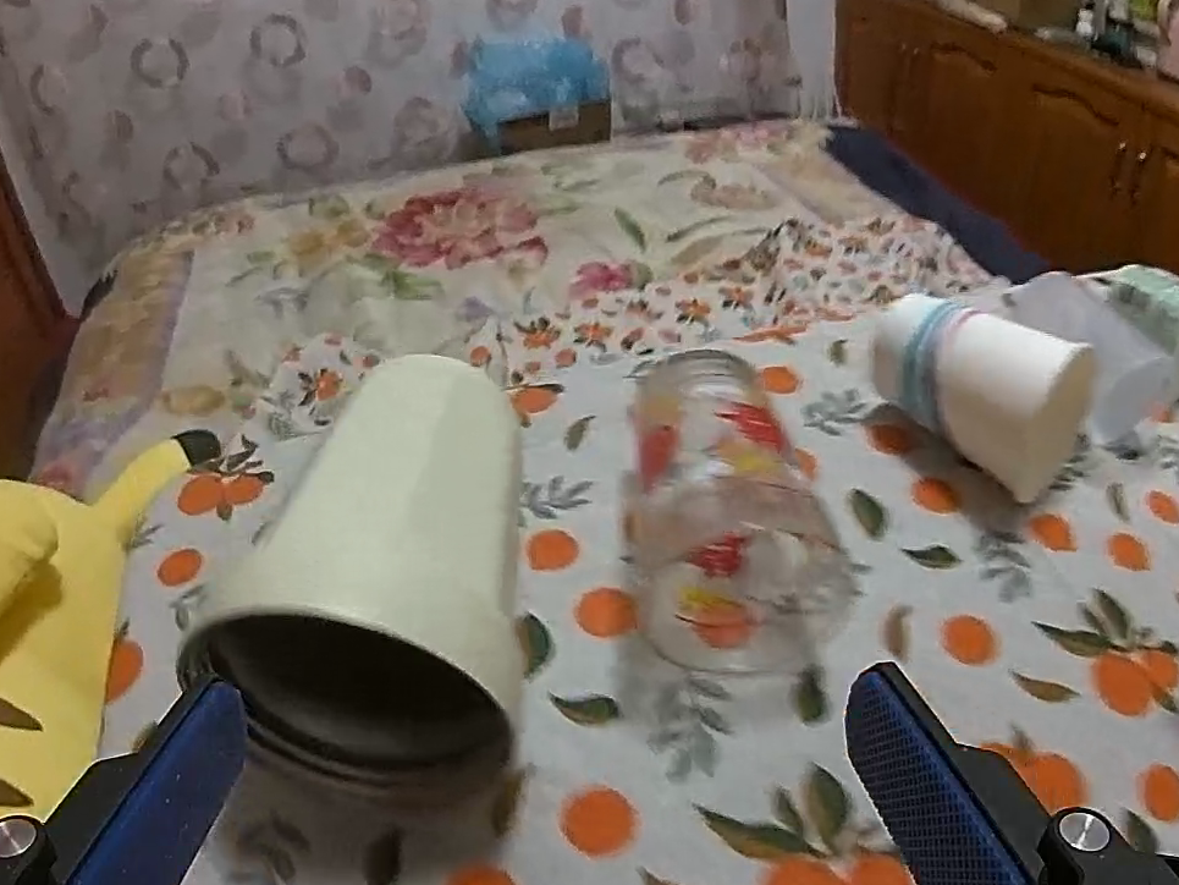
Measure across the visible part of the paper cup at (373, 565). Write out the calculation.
True size: about 7.4 cm
Edge pixels: (287, 503), (523, 674)
Size in the image = sqrt((523 - 287)^2 + (674 - 503)^2) = 291 px
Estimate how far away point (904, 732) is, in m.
0.091
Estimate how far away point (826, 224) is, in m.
1.066
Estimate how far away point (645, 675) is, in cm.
23.6
